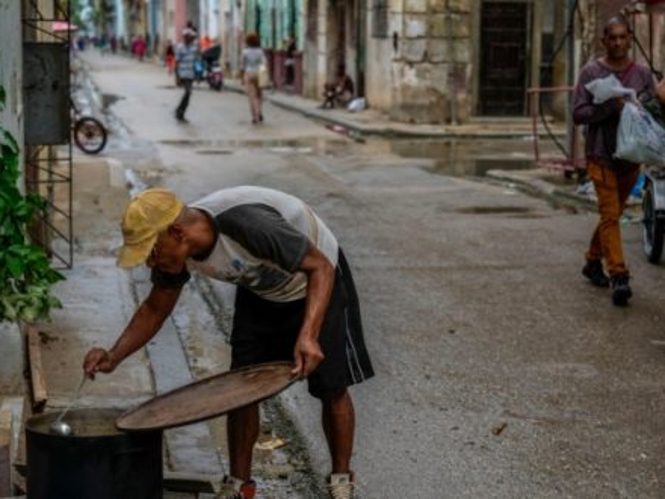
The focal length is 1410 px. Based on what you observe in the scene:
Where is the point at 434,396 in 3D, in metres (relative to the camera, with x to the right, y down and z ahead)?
(0.50, 0.72, 6.85)

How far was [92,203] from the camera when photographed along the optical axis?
542 inches

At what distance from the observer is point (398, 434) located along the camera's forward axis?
20.5 feet

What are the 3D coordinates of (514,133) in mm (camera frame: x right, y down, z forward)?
(3226, -2048, 24942)

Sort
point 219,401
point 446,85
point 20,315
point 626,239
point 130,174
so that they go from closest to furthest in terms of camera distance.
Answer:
point 219,401 < point 20,315 < point 626,239 < point 130,174 < point 446,85

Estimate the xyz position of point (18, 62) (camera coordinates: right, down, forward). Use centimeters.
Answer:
(-182, -108, 822)

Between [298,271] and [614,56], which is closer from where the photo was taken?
[298,271]

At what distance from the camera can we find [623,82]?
925cm

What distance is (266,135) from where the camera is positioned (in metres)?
24.7

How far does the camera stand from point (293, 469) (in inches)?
229

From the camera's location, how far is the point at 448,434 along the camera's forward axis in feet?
20.4

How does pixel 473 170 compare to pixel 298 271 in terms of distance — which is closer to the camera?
pixel 298 271

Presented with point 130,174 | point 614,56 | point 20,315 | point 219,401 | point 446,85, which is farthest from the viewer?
point 446,85

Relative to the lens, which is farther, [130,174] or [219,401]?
[130,174]

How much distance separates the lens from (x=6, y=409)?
19.4 feet

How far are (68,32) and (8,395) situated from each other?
4.53 metres

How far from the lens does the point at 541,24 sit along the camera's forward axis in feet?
90.1

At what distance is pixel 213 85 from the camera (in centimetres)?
4123

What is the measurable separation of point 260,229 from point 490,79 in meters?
23.7

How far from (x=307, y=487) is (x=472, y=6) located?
22370 mm

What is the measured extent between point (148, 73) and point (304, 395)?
48.3 m

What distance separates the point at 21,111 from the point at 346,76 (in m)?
24.1

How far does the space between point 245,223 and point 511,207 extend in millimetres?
9840
